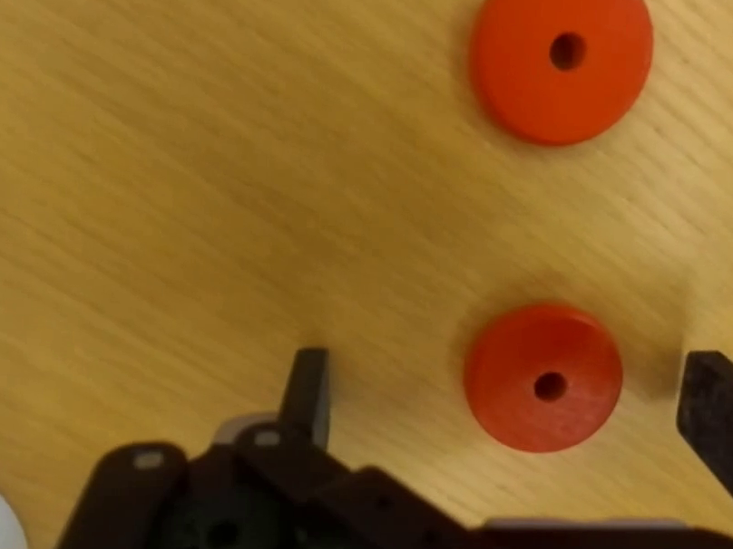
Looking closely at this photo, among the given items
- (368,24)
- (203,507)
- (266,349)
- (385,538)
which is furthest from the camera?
(266,349)

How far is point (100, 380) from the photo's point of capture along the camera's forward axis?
0.16 m

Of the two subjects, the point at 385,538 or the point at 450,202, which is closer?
the point at 385,538

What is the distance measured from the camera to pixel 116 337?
0.522ft

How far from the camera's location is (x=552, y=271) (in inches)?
6.22

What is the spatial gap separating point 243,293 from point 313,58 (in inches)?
2.19

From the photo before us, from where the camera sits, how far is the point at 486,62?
0.13m

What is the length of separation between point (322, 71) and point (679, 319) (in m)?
0.10

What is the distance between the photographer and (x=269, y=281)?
6.15 inches

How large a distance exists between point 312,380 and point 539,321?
0.06 metres

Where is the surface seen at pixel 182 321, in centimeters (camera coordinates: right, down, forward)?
(-4.3, 1.1, 15.8)

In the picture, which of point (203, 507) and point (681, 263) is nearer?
point (203, 507)

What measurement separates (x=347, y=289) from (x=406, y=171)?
0.101 ft

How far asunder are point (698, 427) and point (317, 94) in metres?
0.11

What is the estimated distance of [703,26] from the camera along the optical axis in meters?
0.14

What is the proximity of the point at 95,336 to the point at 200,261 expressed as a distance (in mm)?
32

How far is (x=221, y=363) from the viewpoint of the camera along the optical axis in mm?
162

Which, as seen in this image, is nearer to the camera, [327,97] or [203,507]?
[203,507]

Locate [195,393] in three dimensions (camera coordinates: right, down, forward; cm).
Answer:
(-4.2, 2.9, 16.4)

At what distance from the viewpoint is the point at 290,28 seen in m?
0.14

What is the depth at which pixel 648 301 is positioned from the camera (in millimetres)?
161

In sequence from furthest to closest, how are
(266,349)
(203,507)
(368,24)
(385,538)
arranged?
(266,349), (368,24), (203,507), (385,538)

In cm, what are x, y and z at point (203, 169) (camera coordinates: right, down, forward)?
(-3.6, -2.3, 14.9)
